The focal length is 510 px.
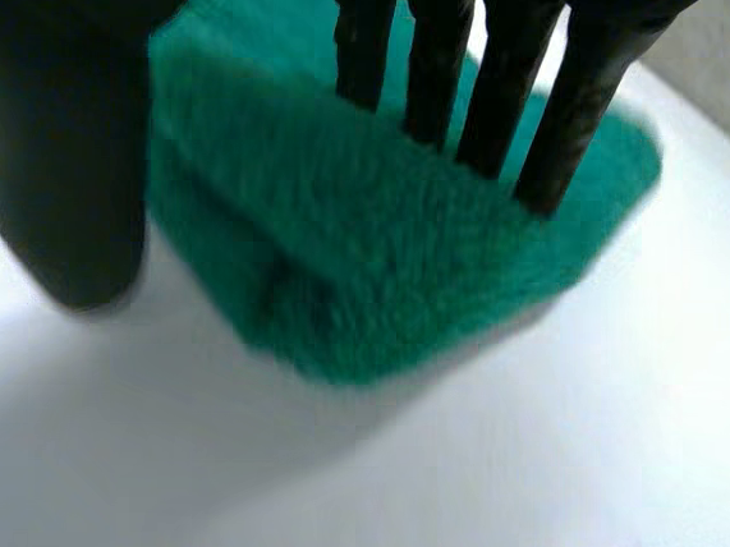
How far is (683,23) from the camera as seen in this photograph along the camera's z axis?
53.9cm

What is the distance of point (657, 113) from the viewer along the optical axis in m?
0.474

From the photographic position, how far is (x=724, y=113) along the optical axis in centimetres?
53.4

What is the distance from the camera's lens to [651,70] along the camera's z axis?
0.567 metres
